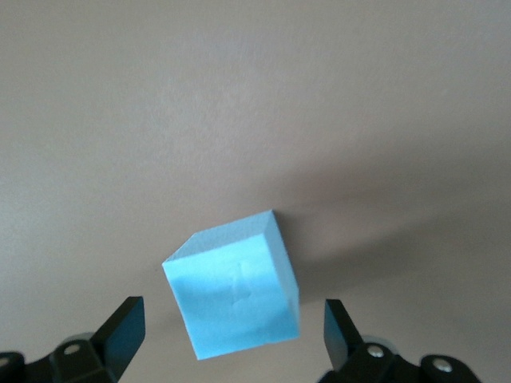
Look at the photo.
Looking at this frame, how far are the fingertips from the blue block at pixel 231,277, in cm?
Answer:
About 2.2 cm
